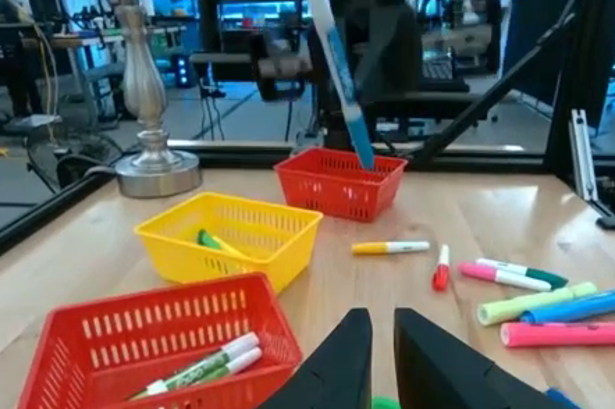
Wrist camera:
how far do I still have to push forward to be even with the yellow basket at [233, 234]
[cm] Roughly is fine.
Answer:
39
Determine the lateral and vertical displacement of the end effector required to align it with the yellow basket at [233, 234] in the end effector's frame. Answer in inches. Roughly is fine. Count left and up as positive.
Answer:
[5, -4]
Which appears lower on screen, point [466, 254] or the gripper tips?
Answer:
the gripper tips
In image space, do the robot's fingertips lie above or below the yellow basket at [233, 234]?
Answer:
below
